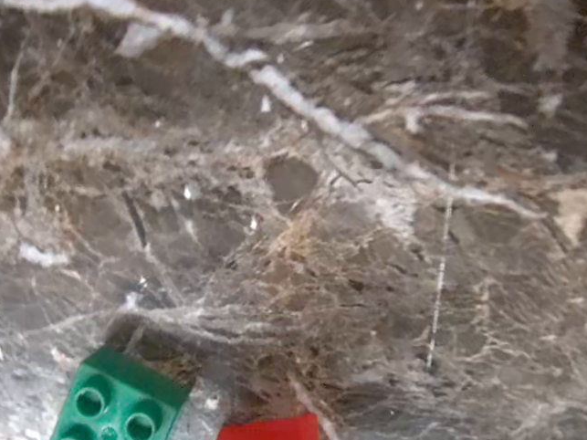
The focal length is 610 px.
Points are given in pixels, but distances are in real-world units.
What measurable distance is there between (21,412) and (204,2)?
135mm

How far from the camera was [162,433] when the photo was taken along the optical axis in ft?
0.576

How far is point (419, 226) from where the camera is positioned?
0.618ft

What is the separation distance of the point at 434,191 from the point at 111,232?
0.328ft

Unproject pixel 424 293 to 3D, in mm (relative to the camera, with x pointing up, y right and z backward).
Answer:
(-22, 41, -189)

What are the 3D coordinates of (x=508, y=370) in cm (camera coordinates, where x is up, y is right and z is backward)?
(-4.5, 6.7, -18.9)

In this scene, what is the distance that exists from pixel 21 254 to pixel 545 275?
0.163m

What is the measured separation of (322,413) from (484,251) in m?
0.069

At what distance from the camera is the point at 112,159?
191mm

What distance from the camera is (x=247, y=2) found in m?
0.187

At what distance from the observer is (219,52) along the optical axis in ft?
0.618

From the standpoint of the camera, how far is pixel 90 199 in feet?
0.631

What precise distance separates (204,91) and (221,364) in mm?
79

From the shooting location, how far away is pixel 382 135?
0.187m

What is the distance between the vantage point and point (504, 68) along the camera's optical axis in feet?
0.606

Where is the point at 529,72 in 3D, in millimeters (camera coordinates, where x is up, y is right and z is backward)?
(38, 68, -185)

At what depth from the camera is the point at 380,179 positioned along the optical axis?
18.8cm

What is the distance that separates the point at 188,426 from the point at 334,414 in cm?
4.8
